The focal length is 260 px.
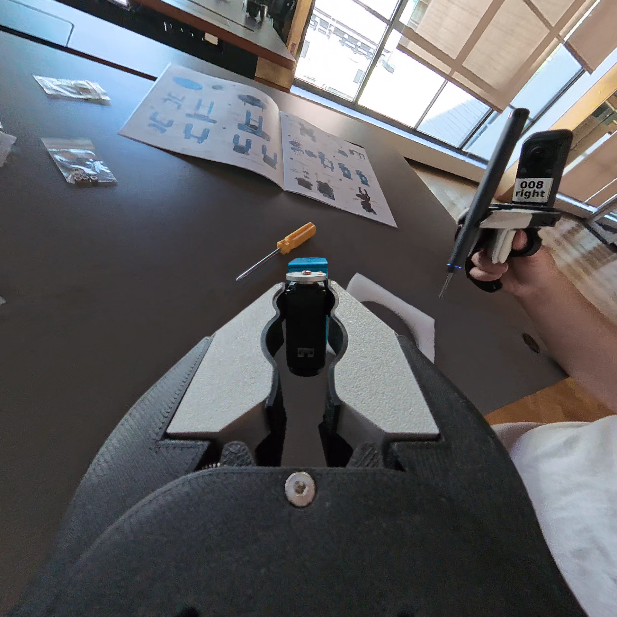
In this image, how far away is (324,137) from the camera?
556 millimetres

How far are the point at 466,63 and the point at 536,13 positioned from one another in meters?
0.824

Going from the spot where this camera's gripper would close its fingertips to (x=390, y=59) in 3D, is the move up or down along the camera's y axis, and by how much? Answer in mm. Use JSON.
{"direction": "up", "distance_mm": 3105}

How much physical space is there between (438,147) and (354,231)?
510.6 centimetres

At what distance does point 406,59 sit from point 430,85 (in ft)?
1.892

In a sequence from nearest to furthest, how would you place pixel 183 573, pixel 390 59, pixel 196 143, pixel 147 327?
pixel 183 573, pixel 147 327, pixel 196 143, pixel 390 59

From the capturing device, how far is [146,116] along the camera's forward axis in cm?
34.5

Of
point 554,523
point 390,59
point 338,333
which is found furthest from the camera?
point 390,59

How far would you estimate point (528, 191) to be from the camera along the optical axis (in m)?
0.343

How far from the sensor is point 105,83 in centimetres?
35.1

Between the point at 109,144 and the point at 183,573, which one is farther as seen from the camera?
the point at 109,144

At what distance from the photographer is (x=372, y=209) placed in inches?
17.95

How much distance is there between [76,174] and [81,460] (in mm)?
257

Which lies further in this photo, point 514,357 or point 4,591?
point 514,357

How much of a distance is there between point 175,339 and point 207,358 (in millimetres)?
134

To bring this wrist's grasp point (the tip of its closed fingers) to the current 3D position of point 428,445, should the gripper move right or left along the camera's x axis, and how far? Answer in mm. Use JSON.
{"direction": "right", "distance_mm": 29}

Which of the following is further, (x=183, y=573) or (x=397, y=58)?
(x=397, y=58)

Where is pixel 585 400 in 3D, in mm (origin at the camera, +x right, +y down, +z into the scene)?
(2551, 846, 2388)

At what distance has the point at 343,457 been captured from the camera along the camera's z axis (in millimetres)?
199

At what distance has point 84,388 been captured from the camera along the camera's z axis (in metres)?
0.161

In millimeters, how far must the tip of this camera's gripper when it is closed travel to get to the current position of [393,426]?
101

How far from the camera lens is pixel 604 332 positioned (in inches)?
13.42

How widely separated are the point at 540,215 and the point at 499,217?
0.175ft

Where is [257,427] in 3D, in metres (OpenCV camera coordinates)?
(-0.014, 0.032, 0.070)

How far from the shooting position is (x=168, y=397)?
7.2 centimetres

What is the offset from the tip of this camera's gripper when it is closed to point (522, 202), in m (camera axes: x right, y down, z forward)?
(0.293, -0.130, 0.201)

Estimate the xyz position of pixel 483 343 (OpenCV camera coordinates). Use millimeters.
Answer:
(245, 49, 364)
